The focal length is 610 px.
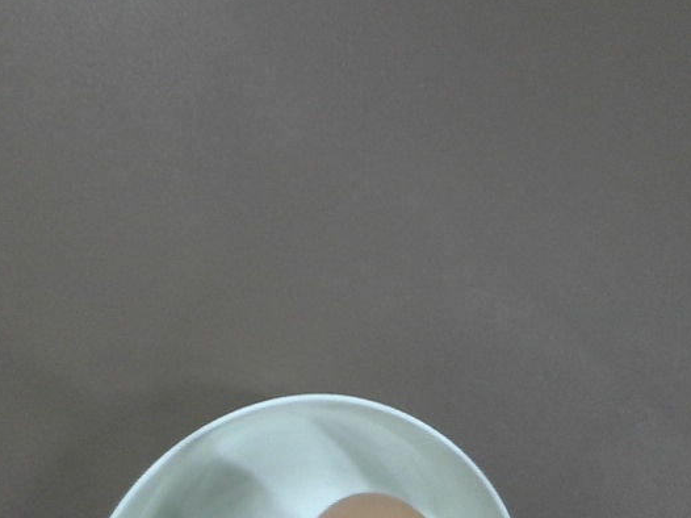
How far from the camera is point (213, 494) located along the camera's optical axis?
190 mm

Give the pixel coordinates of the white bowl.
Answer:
[179,475]

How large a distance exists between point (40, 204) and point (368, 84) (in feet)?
0.39

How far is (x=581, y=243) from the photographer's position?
0.754 feet

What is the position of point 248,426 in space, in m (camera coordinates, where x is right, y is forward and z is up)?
(-0.031, 0.192, -0.053)

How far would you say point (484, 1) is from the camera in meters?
0.23

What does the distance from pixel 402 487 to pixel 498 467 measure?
0.130 ft

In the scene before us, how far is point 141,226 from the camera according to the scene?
0.20 meters

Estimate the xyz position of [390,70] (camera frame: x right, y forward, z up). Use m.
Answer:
(0.016, 0.221, 0.068)

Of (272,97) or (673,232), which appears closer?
(272,97)

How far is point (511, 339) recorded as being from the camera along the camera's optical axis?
8.70 inches

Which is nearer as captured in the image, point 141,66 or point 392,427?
point 392,427

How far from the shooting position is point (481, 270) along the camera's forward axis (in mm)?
221

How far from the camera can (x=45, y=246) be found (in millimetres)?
193

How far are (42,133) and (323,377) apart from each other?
122 mm

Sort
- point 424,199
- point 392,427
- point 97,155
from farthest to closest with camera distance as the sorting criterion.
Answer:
point 424,199 > point 97,155 > point 392,427

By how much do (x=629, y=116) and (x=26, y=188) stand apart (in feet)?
0.72

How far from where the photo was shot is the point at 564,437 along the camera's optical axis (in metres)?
0.22
